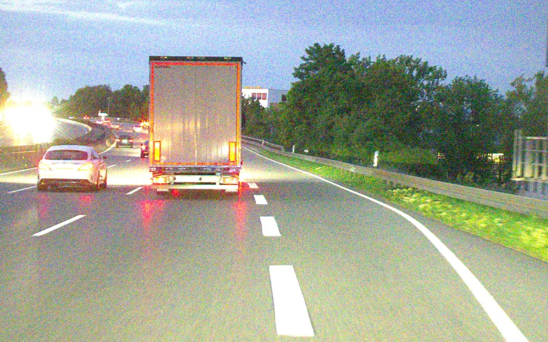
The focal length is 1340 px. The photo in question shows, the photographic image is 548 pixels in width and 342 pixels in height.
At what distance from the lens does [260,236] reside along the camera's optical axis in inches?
875

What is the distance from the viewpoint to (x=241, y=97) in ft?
117

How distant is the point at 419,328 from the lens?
1128cm

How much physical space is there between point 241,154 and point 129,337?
25128 millimetres

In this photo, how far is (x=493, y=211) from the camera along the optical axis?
24663mm

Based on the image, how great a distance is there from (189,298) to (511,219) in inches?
400

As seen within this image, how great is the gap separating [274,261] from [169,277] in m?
2.38

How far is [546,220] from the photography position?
2019cm

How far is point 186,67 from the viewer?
117 ft

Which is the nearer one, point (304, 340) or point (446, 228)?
point (304, 340)

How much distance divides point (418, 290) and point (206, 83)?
21.9 metres

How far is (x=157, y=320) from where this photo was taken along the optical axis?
11608 mm

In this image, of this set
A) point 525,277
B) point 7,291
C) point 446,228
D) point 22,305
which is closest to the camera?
point 22,305

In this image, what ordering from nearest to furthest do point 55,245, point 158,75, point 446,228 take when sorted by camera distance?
point 55,245 < point 446,228 < point 158,75

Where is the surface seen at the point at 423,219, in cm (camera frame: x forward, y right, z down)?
(2713, 303, 99)

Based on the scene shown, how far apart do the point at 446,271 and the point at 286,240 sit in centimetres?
528

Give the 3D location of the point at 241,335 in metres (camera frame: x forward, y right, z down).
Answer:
(10.69, -0.26, 1.31)

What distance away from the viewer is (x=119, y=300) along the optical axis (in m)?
13.1

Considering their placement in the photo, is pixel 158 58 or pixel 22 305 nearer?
pixel 22 305

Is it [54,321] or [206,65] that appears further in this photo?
[206,65]

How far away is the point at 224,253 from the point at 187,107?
17.4 metres

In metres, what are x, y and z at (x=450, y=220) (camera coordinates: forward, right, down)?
(27.29, 3.60, 1.00)

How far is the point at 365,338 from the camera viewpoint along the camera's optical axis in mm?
10658
